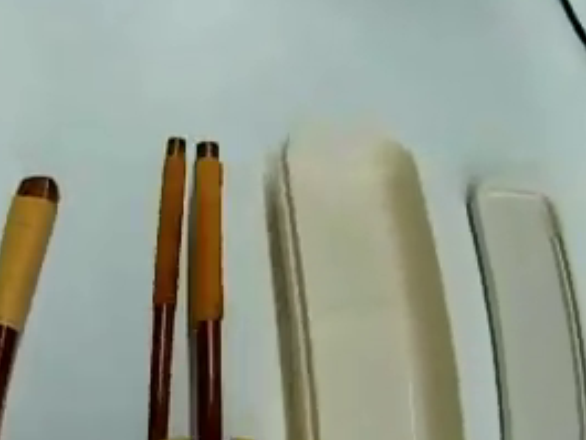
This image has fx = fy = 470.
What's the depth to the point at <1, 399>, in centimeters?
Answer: Estimated at 11.4 cm.
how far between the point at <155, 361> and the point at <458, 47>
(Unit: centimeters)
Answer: roughly 23.3 cm
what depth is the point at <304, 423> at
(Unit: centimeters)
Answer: It's 14.2 cm away.
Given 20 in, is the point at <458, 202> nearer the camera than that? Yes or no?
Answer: Yes
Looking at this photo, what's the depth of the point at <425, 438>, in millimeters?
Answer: Its depth is about 149 mm.
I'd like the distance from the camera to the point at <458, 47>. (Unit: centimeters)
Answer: Close to 25.0 cm.
